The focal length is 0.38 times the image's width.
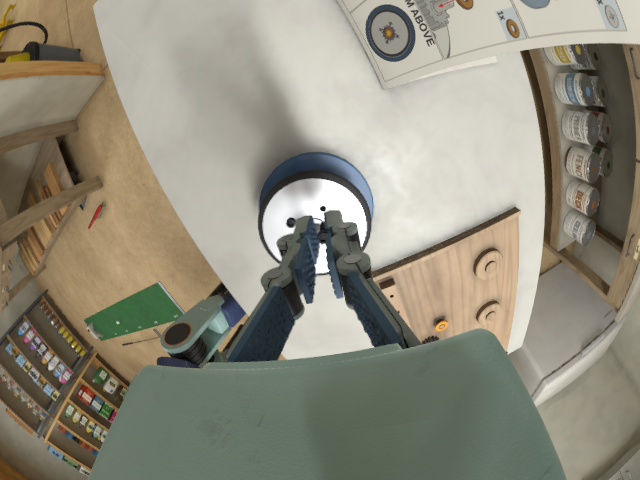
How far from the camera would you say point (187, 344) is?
19.87 inches

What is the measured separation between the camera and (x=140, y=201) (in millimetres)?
1205

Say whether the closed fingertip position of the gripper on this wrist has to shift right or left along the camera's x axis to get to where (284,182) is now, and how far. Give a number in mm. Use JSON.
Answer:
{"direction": "left", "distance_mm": 37}

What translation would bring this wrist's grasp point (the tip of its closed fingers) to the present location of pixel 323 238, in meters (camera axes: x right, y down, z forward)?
(0.002, 0.000, 0.019)

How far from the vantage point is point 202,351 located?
0.553 m

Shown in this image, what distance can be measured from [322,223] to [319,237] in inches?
0.97

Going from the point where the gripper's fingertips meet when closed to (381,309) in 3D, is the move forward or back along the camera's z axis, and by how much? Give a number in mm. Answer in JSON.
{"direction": "back", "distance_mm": 92}

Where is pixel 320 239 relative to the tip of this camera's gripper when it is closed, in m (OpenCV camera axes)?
(0.000, 0.001, 0.017)

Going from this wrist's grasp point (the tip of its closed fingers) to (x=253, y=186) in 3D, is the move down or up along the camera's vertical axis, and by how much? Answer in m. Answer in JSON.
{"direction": "up", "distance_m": 0.070}

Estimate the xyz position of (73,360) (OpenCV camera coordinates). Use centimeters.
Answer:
(-362.6, 177.2, 190.0)

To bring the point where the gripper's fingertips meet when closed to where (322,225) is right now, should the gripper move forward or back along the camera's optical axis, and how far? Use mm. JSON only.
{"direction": "forward", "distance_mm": 33}

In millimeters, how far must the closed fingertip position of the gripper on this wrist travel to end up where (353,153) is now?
167

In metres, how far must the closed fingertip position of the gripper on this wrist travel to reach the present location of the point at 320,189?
0.084

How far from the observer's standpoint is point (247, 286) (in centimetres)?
38.8

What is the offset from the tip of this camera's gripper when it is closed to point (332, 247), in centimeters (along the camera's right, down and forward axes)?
(0.6, 0.5, -4.2)

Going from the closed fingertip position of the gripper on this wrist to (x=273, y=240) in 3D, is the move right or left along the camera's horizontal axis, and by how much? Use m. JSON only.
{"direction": "left", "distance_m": 0.052}

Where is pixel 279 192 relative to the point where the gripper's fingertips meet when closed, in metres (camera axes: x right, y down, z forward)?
(-0.042, -0.047, 0.070)

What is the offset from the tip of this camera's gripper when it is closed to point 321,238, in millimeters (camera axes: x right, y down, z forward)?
(0, 0, 19)
